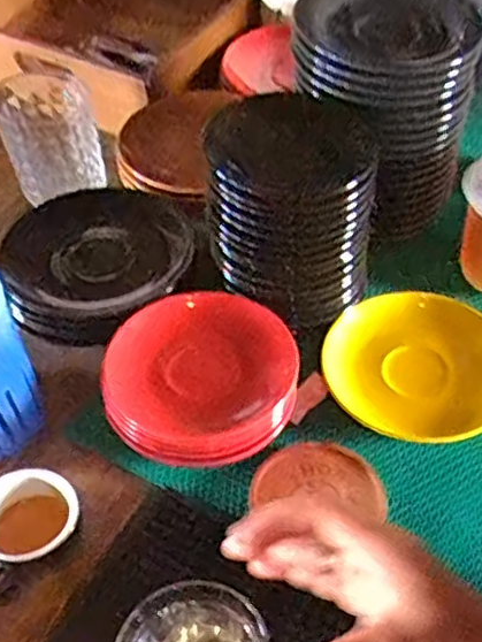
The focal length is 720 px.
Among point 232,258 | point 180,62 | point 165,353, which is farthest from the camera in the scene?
point 180,62

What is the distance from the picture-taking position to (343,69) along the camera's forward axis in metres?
0.597

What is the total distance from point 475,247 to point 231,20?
425 mm

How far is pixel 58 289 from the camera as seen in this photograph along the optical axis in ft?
1.945

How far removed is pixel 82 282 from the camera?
1.946 ft

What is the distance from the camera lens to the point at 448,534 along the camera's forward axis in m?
0.477

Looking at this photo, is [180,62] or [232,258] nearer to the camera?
[232,258]

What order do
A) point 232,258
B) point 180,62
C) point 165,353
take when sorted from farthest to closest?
point 180,62 > point 232,258 > point 165,353

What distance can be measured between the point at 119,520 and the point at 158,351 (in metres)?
0.121

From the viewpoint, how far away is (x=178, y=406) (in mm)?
510

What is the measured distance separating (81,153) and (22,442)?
30.3cm

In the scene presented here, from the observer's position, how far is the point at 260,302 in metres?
0.585

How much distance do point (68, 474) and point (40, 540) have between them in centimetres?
8.6

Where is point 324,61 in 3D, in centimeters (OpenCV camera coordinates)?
(6.7, -19.2, 60.1)

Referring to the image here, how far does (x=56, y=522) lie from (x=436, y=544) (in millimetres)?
256

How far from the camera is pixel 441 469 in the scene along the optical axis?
51.0 cm

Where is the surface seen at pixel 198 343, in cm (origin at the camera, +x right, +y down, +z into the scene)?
(-3.0, 1.9, 53.4)

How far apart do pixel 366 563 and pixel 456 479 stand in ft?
0.599

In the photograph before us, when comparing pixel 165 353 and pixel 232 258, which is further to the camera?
pixel 232 258

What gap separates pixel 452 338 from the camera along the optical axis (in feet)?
1.913

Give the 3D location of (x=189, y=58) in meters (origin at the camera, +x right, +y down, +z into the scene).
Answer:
(-0.054, -0.289, 0.911)

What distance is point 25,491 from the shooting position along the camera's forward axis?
18.33 inches

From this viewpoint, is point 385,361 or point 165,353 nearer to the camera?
point 165,353
